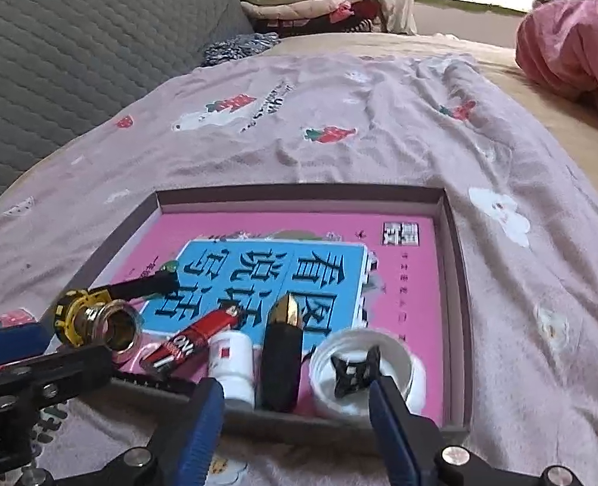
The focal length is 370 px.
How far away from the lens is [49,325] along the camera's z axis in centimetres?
24.0

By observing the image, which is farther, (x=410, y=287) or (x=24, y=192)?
(x=24, y=192)

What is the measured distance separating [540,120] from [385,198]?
481mm

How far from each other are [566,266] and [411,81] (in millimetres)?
556

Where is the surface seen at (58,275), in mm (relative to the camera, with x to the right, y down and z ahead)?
(-256, 26, 328)

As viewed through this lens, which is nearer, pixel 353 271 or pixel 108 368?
pixel 108 368

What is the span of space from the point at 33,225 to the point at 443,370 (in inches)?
20.70

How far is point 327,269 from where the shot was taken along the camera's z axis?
281mm

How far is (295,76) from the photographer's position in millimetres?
771

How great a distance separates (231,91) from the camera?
0.753 m

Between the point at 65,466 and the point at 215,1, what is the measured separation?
171.3 centimetres

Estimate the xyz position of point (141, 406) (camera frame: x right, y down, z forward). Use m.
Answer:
(-0.100, 0.099, 0.197)

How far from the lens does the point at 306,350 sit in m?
0.221

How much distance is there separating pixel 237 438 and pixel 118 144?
0.598 meters

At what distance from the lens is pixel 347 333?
0.181m

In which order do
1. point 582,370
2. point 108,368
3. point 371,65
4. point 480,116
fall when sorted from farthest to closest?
1. point 371,65
2. point 480,116
3. point 582,370
4. point 108,368

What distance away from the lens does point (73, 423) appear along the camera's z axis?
0.196 m

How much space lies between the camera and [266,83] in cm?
75.9

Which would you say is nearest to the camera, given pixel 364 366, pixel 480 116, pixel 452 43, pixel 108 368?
pixel 108 368

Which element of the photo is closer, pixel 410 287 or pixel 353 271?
pixel 410 287

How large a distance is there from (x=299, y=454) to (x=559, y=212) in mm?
321

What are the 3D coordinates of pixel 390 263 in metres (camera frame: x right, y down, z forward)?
(0.071, 0.015, 0.277)

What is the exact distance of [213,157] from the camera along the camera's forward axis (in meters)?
0.492
